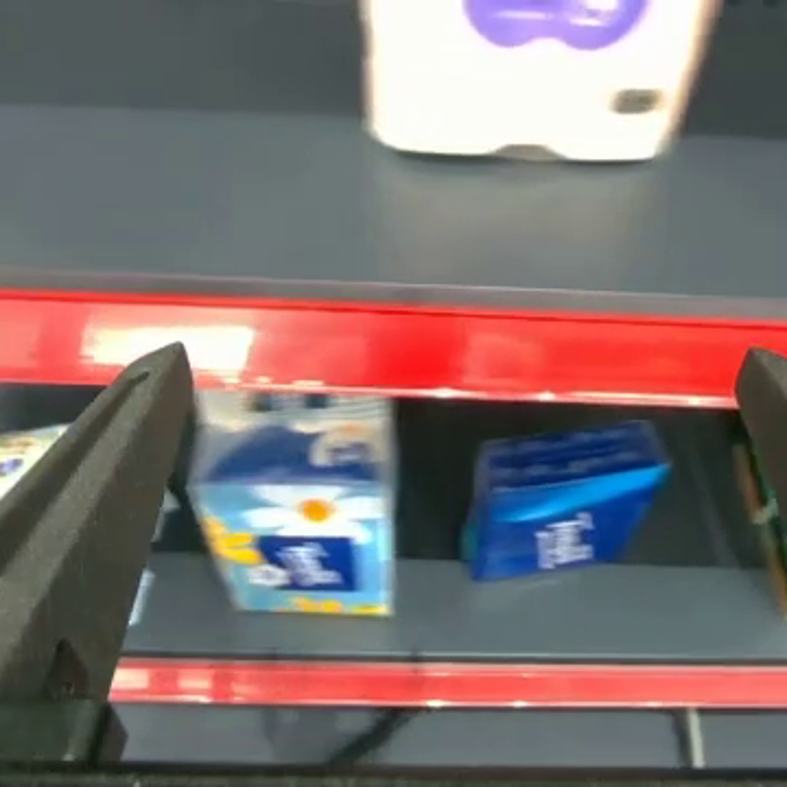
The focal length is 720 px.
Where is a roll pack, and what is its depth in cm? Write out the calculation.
Pixel: (530, 79)
Edges: (363, 80), (694, 80)
Apparent size = 694 − 363 = 331 px
True size ≈ 16.4 cm
Distance = focal length × true size / apparent size = 720 × 16.4 / 331 = 35.7 cm
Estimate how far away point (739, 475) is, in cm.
76.5
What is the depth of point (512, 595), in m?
0.679
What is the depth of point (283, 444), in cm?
52.6
